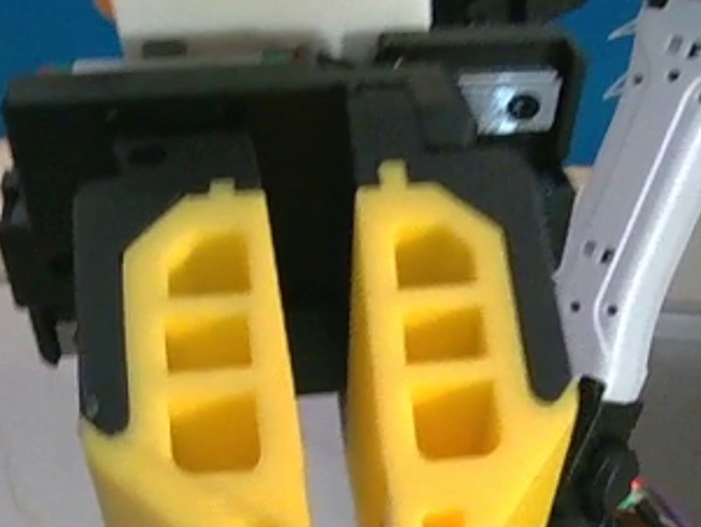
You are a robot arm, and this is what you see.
Q1. what is distance of the spot at 657,280 to the camera
Report lengths in centimetres. Number only.
A1. 45.4

Q2. How much distance separates the camera from the spot at 227,458? Report lengths in centimetres. Number only.
A2. 11.5

Q3. closer to camera: the spot at 455,127 or the spot at 422,467?
A3. spot at 422,467

Q4. The spot at 657,280 is how far from the spot at 227,458? Report lengths in centimetres. Number only.
A4. 37.8

Q5. Can you tell how far the spot at 548,40 is from the camera? Report lengths in centimetres. Number only.
A5. 15.8

Q6. Compute the depth of the spot at 555,336 in camera coordinates. Report lengths in centimetres. Number only.
A6. 12.0

Q7. Find the depth of the spot at 227,71. Report lengths in centimetres. Number only.
A7. 14.4

